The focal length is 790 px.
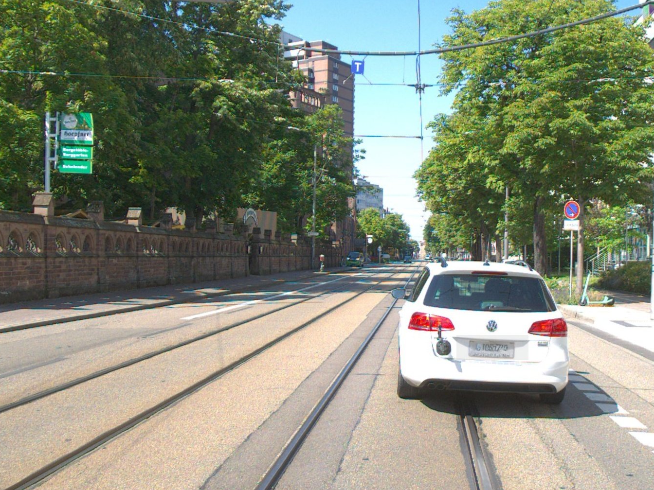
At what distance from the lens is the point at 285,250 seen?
5999 cm

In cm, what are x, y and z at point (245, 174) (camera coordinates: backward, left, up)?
(-4810, 496, 410)

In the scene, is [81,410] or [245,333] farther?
[245,333]

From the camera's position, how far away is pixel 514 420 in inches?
291

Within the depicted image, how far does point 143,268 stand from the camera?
29829 mm

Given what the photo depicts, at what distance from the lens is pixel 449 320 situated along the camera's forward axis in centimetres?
752

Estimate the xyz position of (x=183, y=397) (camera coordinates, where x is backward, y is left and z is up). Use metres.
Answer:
(-8.50, 1.53, -1.56)

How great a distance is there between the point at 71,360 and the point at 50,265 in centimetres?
1246

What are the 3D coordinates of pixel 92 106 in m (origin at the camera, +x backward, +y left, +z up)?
(-25.69, 7.49, 4.24)

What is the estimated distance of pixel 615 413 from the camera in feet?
25.5

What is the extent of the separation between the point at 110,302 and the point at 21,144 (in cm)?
653

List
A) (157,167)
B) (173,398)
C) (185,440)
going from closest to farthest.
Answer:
(185,440), (173,398), (157,167)

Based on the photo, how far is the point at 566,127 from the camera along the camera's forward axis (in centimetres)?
2516

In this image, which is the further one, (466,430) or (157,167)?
(157,167)

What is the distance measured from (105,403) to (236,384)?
1.58m

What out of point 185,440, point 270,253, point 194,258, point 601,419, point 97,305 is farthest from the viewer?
point 270,253

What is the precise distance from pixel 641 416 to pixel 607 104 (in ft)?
77.5

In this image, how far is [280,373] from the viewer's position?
33.2 feet

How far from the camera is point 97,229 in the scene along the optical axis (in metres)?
26.0

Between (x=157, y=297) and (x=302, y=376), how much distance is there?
55.8 feet

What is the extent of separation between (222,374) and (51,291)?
13.9 metres

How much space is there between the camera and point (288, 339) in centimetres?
1429
